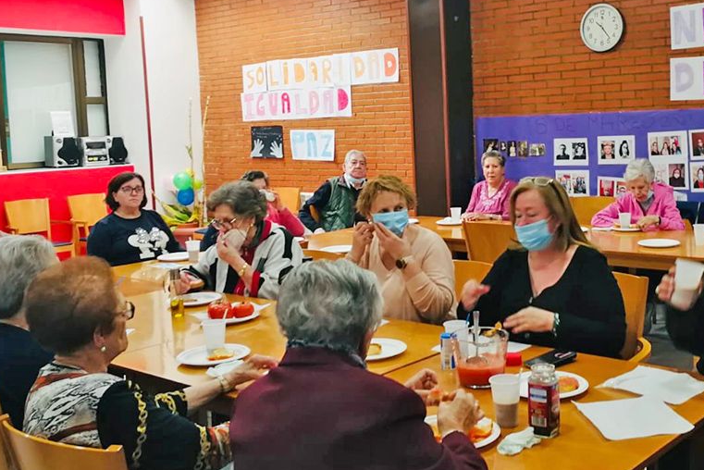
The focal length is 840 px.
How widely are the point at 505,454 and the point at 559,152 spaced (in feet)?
19.2

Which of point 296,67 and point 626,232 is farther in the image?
point 296,67

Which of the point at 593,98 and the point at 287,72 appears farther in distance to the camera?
the point at 287,72

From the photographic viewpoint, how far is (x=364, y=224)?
11.7 ft

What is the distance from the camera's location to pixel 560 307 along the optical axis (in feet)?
9.75

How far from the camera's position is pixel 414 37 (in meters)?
7.71

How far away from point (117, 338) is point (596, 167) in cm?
583

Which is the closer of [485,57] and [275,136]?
[485,57]

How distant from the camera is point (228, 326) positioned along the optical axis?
3.37 meters

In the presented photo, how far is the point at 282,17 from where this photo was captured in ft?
30.6

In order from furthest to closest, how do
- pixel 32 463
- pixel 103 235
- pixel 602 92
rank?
pixel 602 92 > pixel 103 235 > pixel 32 463

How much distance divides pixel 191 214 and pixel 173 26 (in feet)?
7.26

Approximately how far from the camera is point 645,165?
18.5 feet

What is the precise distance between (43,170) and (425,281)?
6.67 meters

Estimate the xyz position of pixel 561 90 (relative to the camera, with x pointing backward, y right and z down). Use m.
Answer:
(-7.32, 1.85, -1.27)

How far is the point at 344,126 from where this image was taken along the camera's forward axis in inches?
349

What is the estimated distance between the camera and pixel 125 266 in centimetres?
510

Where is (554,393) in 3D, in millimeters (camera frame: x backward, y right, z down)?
(-1988, 488, 382)

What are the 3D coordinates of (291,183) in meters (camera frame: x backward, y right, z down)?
(-9.48, -0.67, -0.57)

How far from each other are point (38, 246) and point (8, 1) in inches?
277

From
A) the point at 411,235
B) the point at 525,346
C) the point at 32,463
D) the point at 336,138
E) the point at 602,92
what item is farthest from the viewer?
the point at 336,138

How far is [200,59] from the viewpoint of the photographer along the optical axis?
10.3m

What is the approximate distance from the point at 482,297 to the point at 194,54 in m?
7.79
